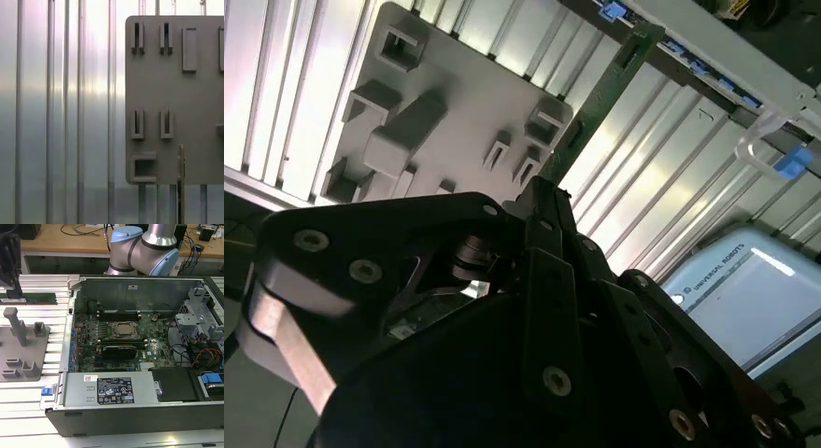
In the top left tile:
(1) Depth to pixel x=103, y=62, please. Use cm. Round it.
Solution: I'd estimate 43 cm.
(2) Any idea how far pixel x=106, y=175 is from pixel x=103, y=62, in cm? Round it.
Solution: The distance is about 15 cm.
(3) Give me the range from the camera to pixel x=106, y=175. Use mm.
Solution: 411 mm, roughly.
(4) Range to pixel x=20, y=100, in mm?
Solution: It's roughly 438 mm from the lens.
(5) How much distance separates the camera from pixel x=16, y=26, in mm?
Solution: 445 mm, roughly.
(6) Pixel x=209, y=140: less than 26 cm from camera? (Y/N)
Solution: N.
